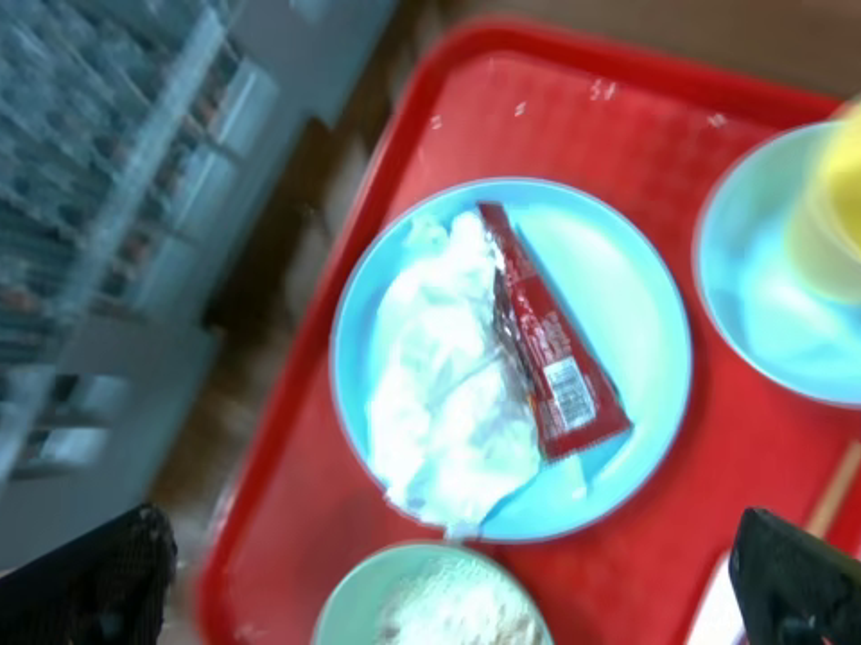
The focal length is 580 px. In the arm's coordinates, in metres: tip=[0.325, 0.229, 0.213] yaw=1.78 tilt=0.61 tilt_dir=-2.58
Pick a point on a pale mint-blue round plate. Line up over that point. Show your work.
Pale mint-blue round plate: at (603, 267)
Where the gripper would land: (549, 446)
Error right in the image ~ 0.029 m
Error up in the image ~ 0.093 m
Image right, in the arm's axes = (cos(yaw), sin(yaw)) = (cos(1.78), sin(1.78)) = (-0.208, 0.978)
Image up, in the arm's axes = (-sin(yaw), cos(yaw)) = (-0.978, -0.208)
Move = error right * image right + error up * image up = 0.029 * (-0.208, 0.978) + 0.093 * (-0.978, -0.208) = (-0.097, 0.009) m
Target = tip + move = (0.325, 0.229) + (-0.097, 0.009) = (0.228, 0.238) m
Length of the move = sqrt((-0.097)**2 + 0.009**2) = 0.097 m
Already lined up (within 0.02 m)? 0.097 >= 0.02, so no
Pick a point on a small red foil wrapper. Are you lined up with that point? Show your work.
Small red foil wrapper: at (574, 402)
Where the gripper would land: (549, 446)
Error right in the image ~ 0.014 m
Error up in the image ~ 0.022 m
Image right, in the arm's axes = (cos(yaw), sin(yaw)) = (cos(1.78), sin(1.78)) = (-0.208, 0.978)
Image up, in the arm's axes = (-sin(yaw), cos(yaw)) = (-0.978, -0.208)
Move = error right * image right + error up * image up = 0.014 * (-0.208, 0.978) + 0.022 * (-0.978, -0.208) = (-0.024, 0.009) m
Target = tip + move = (0.325, 0.229) + (-0.024, 0.009) = (0.301, 0.238) m
Length of the move = sqrt((-0.024)**2 + 0.009**2) = 0.026 m
Lined up (within 0.02 m)? 0.026 >= 0.02, so no
